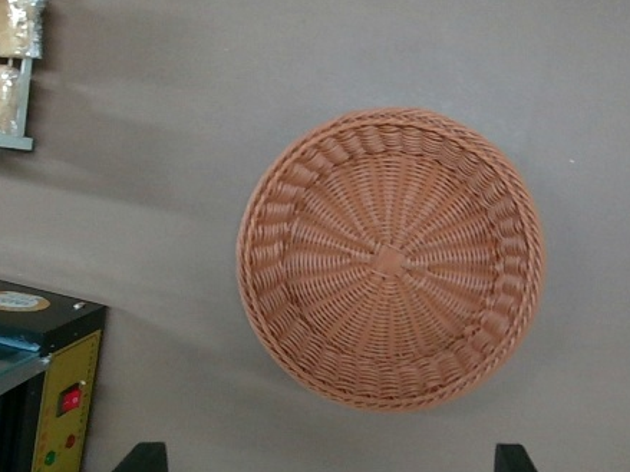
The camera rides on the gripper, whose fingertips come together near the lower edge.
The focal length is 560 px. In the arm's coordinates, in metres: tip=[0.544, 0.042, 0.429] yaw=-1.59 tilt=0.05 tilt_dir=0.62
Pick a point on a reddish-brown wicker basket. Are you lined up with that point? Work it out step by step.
Reddish-brown wicker basket: at (391, 256)
Going straight down, the gripper lands at: (374, 273)
Gap right in the picture: about 0.018 m
Gap up in the picture: about 0.017 m
Picture right, in the arm's axes = (cos(yaw), sin(yaw)) = (cos(-1.59), sin(-1.59)) = (-0.019, -1.000)
Picture up, in the arm's axes = (-sin(yaw), cos(yaw)) = (1.000, -0.019)
Move = gap right * picture right + gap up * picture up = 0.018 * (-0.019, -1.000) + 0.017 * (1.000, -0.019) = (0.017, -0.018) m
Goal = tip + move = (0.544, 0.042) + (0.017, -0.018) = (0.561, 0.024) m
Distance to move = sqrt(0.017^2 + (-0.018)^2) = 0.025 m
Lined up (within 0.02 m)? 0.025 >= 0.02, so no
